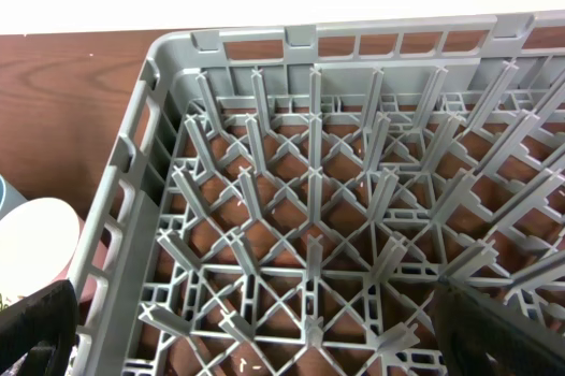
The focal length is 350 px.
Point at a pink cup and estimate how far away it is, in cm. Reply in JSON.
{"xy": [29, 247], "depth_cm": 26.3}
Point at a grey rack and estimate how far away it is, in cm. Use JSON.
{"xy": [509, 251], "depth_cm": 28.8}
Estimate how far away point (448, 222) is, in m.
0.307
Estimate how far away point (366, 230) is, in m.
0.308
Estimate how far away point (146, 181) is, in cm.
32.6
